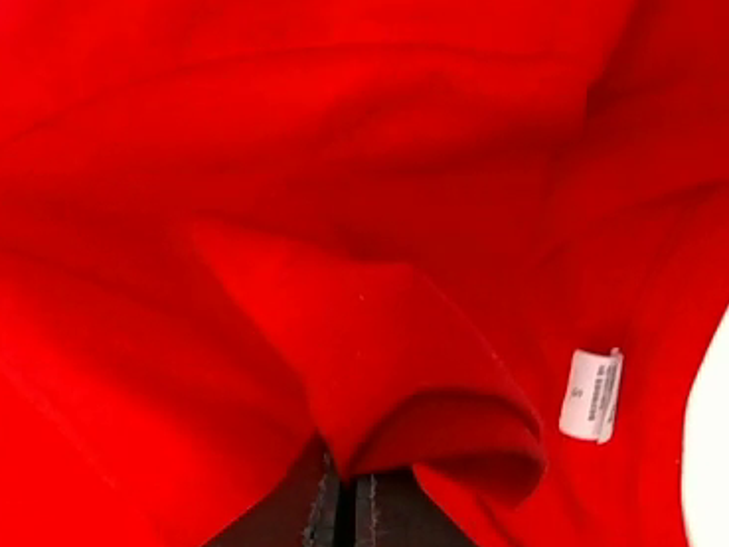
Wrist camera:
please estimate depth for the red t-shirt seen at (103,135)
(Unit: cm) ~23.4 cm
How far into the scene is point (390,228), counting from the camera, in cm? ~23.2 cm
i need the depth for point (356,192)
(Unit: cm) ~23.1 cm
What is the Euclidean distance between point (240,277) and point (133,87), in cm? ~6.2 cm
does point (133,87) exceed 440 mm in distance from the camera No
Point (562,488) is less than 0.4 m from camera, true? Yes
